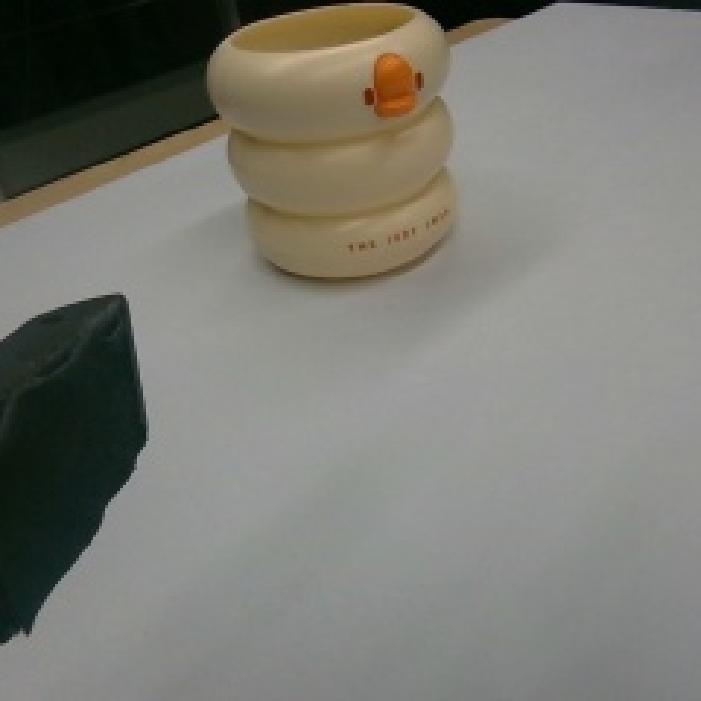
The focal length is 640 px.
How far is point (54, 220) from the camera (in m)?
0.389
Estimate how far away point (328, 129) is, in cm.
24.2
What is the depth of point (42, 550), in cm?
7.0
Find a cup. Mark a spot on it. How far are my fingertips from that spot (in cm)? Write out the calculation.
Where the fingertips would meet: at (445, 362), depth ≈ 11.2 cm
Cup: at (340, 138), depth ≈ 24.8 cm
Ahead = object depth - fingertip depth = 24.8 - 11.2 = 13.6 cm
Right of the fingertips ≈ -2.9 cm
Down from the fingertips ≈ -8.5 cm
Distance = sqrt(ahead^2 + right^2 + down^2) = sqrt(13.6^2 + (-2.9)^2 + (-8.5)^2) = 16.3 cm
